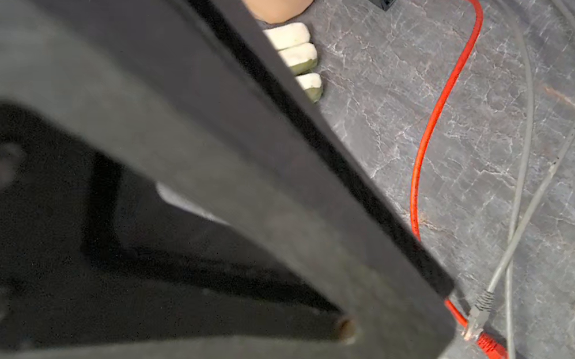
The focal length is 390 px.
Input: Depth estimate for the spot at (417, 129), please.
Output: The depth is 377 mm.
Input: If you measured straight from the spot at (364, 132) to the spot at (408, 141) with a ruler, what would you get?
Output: Close to 49 mm.
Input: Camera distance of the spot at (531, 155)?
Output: The spot at (531, 155) sits about 318 mm away.
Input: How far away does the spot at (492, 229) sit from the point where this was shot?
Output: It's 316 mm away.
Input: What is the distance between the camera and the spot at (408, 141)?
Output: Somewhere near 379 mm.
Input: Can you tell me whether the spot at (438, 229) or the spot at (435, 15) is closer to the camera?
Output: It's the spot at (438, 229).
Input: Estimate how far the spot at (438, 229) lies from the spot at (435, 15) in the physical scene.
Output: Around 220 mm.
